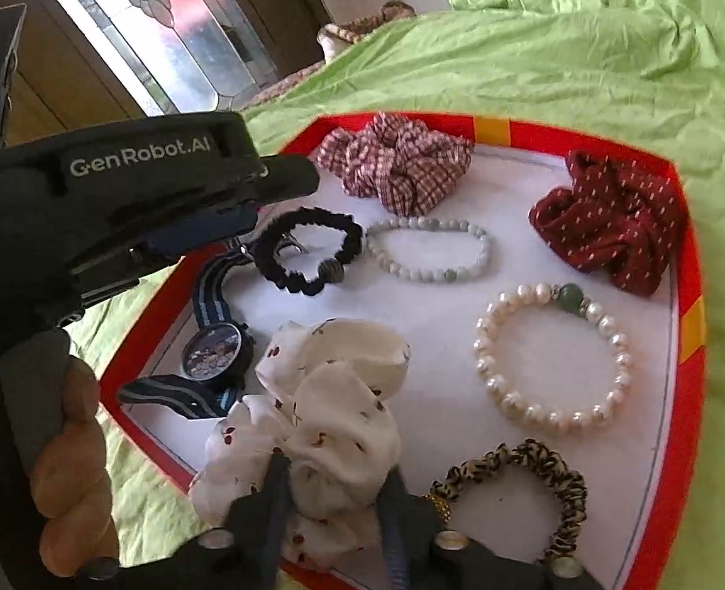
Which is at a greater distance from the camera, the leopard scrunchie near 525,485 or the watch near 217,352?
The watch.
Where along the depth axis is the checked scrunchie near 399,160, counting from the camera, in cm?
20.3 cm.
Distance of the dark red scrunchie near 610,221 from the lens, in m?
0.148 m.
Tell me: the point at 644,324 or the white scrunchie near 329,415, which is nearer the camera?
The white scrunchie near 329,415.
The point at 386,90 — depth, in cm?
39.3 cm.
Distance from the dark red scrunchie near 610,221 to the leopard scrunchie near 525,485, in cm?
12.0 cm.
